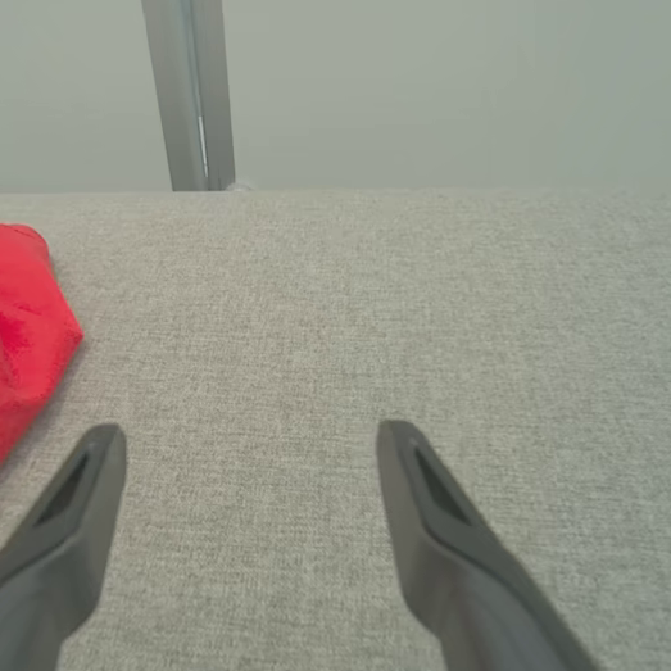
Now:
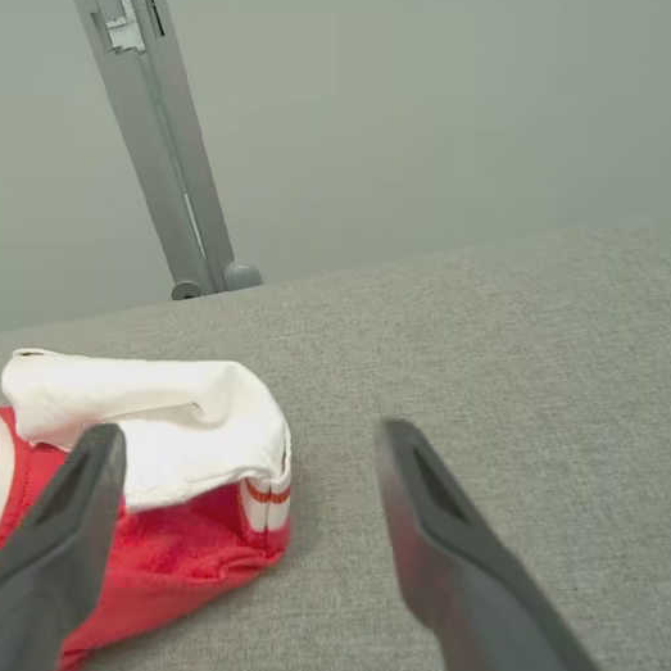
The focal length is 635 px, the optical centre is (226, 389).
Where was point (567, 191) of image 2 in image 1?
[564, 176]
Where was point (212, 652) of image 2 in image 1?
[156, 457]
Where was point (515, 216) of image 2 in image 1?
[510, 191]
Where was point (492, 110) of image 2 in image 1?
[509, 81]
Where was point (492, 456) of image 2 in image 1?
[437, 345]
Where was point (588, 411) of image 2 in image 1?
[531, 324]
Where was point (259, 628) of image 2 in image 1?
[203, 444]
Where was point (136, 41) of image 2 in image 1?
out of view
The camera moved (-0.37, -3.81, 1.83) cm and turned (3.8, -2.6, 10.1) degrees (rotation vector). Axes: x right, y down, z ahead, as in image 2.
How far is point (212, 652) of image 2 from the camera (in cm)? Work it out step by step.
Same point in image 1: (156, 457)
Lens distortion: small
Corrected for the turn = (156, 457) rotated by (-3.8, 2.6, -10.1) degrees = (201, 508)
Parallax in y = 508 - 652 = -144 px
Pixels from centre = 508 - 389 = 119 px
Depth = (focal length × move down - pixels from centre × move ahead) / parallax = (635 × (-3.81) - 119 × 1.83) / (-144) = (-2419.35 - 217.77) / (-144) = -2637.12 / (-144) = 18.3 cm
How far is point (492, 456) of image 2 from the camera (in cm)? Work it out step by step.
Same point in image 1: (437, 345)
Lens distortion: small
Corrected for the turn = (437, 345) rotated by (-3.8, 2.6, -10.1) degrees = (461, 347)
Parallax in y = 347 - 456 = -109 px
Pixels from centre = 347 - 389 = -42 px
Depth = (focal length × move down - pixels from centre × move ahead) / parallax = (635 × (-3.81) - (-42) × 1.83) / (-109) = (-2419.35 - (-76.86)) / (-109) = -2342.49 / (-109) = 21.5 cm
